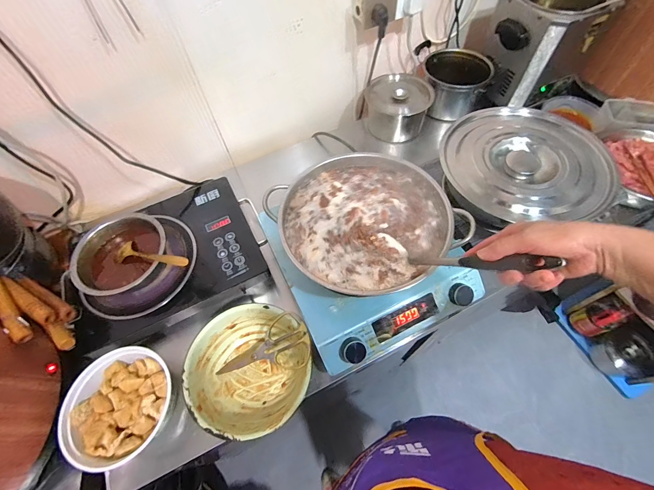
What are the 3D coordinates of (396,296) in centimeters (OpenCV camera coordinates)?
(12.4, 9.2, 54.5)

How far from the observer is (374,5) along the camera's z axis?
2.277 feet

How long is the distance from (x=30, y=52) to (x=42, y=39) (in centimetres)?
2.9

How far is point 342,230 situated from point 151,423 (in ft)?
1.496

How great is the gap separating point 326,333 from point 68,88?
64.3 centimetres

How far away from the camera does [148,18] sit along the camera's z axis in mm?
549

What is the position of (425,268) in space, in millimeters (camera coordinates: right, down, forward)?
(163, 39, 506)

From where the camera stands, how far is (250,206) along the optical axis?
28.47 inches

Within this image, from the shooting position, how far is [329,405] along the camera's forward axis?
1234 mm

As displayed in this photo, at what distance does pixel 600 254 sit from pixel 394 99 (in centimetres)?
66.4

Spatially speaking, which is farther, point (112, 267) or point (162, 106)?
point (162, 106)

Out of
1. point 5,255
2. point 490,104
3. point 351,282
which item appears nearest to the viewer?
point 351,282

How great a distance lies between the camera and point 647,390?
3.854 feet

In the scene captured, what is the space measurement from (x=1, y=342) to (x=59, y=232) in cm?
37.1

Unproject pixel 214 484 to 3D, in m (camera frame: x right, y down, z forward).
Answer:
(-0.396, 0.844, 1.079)

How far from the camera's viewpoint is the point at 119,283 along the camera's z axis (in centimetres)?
57.3

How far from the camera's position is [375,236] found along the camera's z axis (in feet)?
1.756

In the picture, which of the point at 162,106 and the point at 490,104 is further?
the point at 490,104

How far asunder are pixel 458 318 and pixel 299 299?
1084mm

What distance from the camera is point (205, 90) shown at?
0.701 metres

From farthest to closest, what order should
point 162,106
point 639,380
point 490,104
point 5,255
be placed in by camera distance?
point 639,380 > point 490,104 > point 162,106 > point 5,255

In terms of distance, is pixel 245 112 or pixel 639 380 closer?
pixel 245 112

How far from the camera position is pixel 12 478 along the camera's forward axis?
18.14 inches
